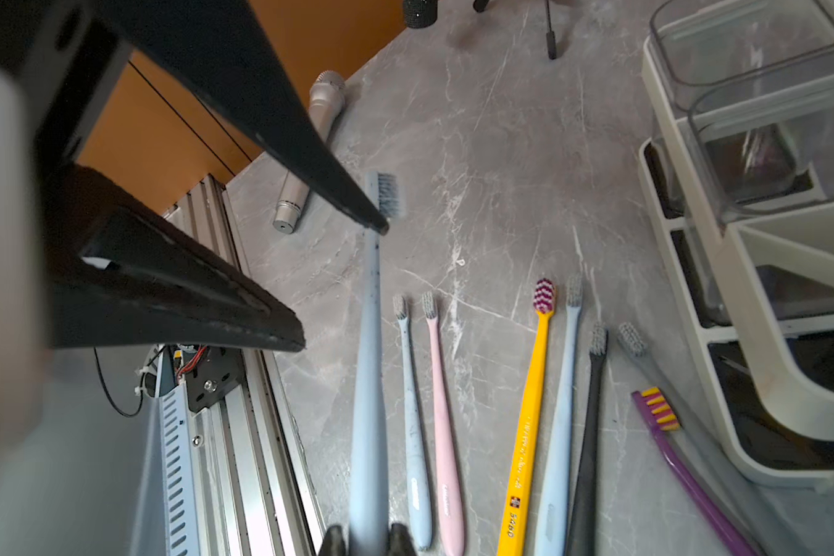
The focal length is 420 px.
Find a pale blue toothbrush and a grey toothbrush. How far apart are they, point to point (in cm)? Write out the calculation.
Pale blue toothbrush: at (554, 497), depth ≈ 24.4 cm
Grey toothbrush: at (414, 446), depth ≈ 30.0 cm
Gap across the image ≈ 7.7 cm
Depth gap = 30.0 - 24.4 = 5.6 cm
Straight-line distance = √(gap across the image² + depth gap²) = √(7.7² + 5.6²) = 9.5 cm
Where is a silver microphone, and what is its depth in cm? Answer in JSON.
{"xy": [328, 99], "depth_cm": 54.9}
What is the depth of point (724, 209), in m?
0.18
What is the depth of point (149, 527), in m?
0.40
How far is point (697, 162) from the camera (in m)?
0.20
